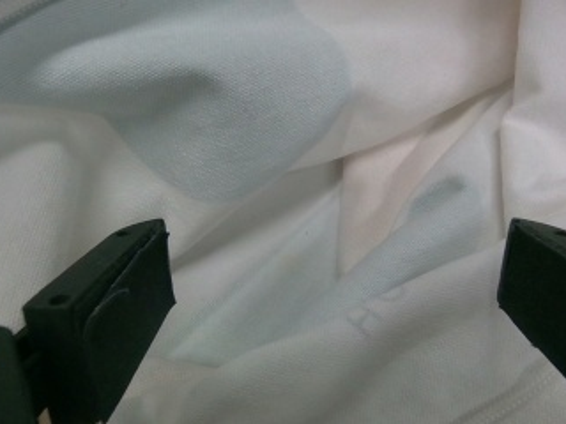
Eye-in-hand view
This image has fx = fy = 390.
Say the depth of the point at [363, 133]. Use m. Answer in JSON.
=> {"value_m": 0.164}
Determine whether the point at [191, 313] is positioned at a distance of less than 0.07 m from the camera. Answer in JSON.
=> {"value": false}
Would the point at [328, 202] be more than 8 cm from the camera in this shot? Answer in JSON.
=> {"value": true}
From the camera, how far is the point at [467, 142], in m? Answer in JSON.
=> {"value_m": 0.153}
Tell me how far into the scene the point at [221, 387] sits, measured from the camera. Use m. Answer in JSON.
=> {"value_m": 0.105}
